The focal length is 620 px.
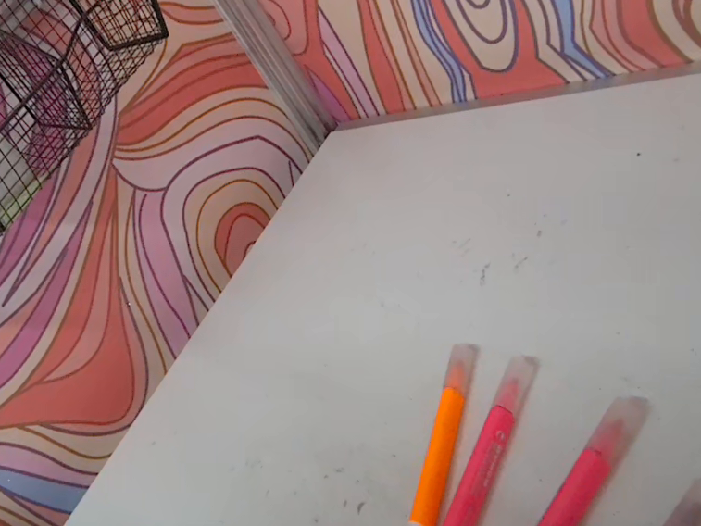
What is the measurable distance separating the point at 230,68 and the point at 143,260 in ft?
0.868

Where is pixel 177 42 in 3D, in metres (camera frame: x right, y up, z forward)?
(-0.216, 0.256, 0.738)

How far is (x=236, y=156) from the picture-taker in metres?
0.813

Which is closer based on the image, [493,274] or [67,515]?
[493,274]

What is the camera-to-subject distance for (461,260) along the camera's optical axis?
57.5cm

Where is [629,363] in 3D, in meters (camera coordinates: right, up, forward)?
(0.163, -0.058, 0.447)

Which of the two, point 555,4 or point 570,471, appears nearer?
point 570,471

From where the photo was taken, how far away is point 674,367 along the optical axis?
43.2 centimetres

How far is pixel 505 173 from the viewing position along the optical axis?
626 mm

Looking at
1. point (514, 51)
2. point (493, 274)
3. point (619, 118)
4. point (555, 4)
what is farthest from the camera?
point (514, 51)

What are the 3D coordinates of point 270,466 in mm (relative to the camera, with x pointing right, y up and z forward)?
(-70, -157, 518)

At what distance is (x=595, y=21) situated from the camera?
0.637 m

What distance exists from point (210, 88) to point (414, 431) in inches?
19.36

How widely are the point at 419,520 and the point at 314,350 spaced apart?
0.660ft

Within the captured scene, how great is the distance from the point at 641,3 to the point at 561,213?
0.193m

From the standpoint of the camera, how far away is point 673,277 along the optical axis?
474mm

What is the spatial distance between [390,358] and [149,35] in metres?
0.365

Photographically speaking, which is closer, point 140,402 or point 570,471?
point 570,471

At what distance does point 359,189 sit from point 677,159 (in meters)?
0.297

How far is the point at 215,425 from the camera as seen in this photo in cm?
58.4

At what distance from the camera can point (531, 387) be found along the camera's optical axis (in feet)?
1.523

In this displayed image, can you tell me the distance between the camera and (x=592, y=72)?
67.7 cm

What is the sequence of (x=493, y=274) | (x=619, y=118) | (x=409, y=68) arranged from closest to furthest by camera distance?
(x=493, y=274) → (x=619, y=118) → (x=409, y=68)
